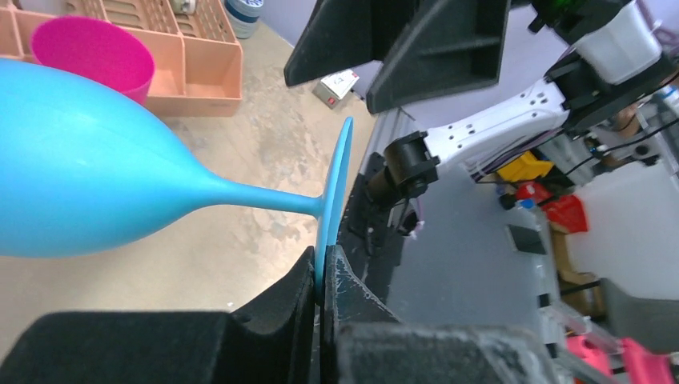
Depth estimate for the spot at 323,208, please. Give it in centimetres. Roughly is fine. It's about 13 centimetres away.
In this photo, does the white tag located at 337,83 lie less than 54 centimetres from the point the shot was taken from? no
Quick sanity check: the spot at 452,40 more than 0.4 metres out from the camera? no
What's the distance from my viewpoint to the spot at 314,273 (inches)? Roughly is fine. Close to 5 inches.
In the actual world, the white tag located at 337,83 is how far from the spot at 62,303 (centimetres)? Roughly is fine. 55 centimetres or so.
